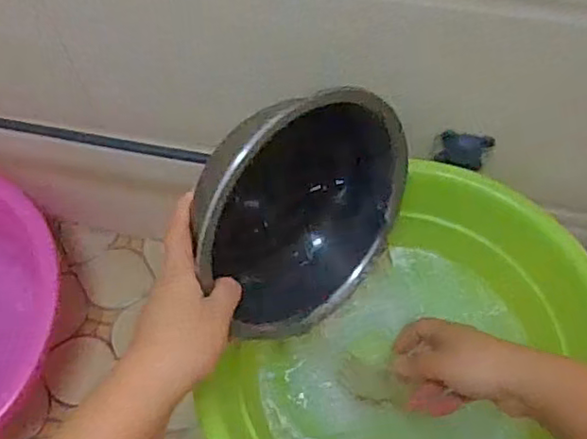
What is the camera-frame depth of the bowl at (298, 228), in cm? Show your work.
Opposite edges: (298, 96), (298, 333)
Real size across the line of sight ≈ 19.4 cm
Apparent size = 333 - 96 = 237 px
Focal length ≈ 620 px
Depth = focal length · real size / apparent size = 620 · 19.4 / 237 = 50.8 cm
